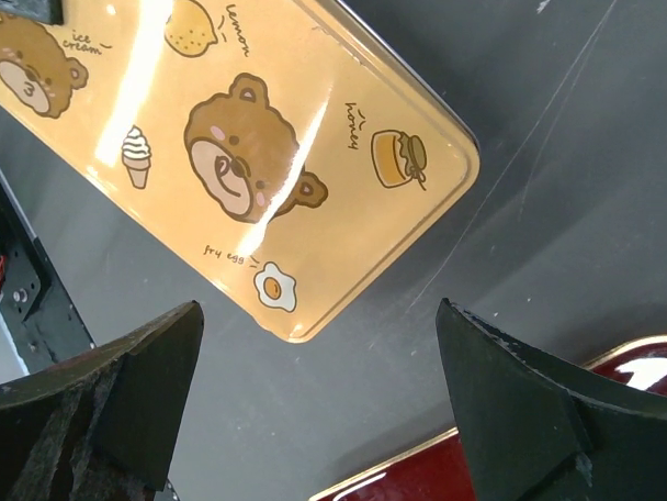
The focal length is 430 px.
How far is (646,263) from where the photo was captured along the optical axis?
0.17m

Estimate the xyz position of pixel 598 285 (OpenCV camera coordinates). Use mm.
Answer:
(112, 15, 182)

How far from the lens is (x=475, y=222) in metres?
0.20

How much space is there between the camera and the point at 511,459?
0.09 m

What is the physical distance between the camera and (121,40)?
153mm

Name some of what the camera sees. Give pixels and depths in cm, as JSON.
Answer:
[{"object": "bear-printed lid", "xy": [242, 141], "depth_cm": 16.0}]

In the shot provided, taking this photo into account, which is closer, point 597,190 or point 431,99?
point 431,99

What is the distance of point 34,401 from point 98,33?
140 mm

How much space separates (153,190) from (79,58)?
0.06 m

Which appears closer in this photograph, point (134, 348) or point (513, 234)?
point (134, 348)

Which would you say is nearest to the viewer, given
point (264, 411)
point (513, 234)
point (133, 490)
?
point (133, 490)

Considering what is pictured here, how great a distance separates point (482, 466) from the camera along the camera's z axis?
10.9 cm

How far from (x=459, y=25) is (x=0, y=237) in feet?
1.51

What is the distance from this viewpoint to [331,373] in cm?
25.5

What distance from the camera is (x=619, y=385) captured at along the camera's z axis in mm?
82

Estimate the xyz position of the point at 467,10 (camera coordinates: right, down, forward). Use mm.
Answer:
(62, -110, 197)

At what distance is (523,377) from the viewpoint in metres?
0.09
